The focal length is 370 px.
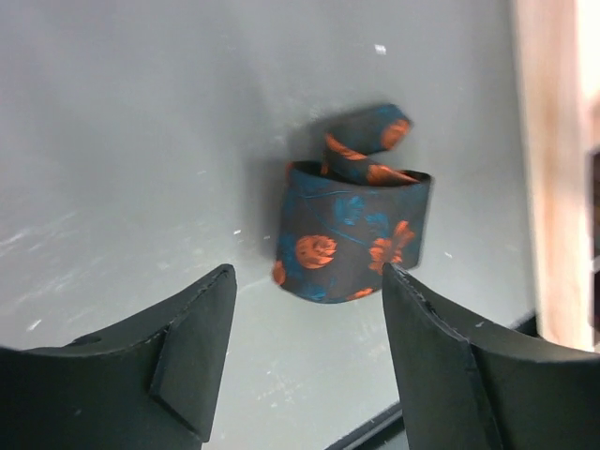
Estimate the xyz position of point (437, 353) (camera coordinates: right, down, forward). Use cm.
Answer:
(3.1, 3.0, 8.4)

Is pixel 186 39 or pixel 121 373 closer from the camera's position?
pixel 121 373

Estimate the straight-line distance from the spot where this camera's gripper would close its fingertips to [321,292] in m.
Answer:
0.069

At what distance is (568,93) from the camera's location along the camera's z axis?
10.48 inches

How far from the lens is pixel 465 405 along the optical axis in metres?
0.069

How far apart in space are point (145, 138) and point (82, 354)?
17.8cm

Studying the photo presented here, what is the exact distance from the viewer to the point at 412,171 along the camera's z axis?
0.256 meters

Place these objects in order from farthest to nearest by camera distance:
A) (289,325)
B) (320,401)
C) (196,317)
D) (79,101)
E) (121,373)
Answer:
(320,401) → (289,325) → (79,101) → (196,317) → (121,373)

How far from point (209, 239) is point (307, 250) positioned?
0.071m

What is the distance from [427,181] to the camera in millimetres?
228

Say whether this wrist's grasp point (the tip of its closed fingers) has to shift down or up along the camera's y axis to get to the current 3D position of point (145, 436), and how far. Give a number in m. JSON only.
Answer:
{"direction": "down", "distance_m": 0.024}

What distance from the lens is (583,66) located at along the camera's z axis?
0.251 meters

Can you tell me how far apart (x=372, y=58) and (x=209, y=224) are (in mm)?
155

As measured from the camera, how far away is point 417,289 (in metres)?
0.114

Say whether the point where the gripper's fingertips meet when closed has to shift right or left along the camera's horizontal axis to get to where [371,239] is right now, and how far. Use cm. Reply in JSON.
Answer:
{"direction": "right", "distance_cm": 3.7}

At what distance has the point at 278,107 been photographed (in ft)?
0.761

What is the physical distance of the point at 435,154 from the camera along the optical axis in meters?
0.286

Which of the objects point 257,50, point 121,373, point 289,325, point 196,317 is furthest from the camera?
point 289,325

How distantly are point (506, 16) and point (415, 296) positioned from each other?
0.903 feet

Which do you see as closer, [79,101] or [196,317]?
[196,317]

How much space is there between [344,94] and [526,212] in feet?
0.722

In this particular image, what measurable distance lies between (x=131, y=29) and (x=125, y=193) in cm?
8.9

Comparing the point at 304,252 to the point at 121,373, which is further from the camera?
the point at 304,252

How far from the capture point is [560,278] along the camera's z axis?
34.8 cm

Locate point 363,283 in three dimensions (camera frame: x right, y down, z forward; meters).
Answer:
(0.035, 0.035, 0.223)

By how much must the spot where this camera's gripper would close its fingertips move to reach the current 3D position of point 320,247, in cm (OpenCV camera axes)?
(0.8, -0.7, 5.7)

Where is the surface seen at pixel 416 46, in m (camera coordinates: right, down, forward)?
(0.079, -0.126, 0.255)
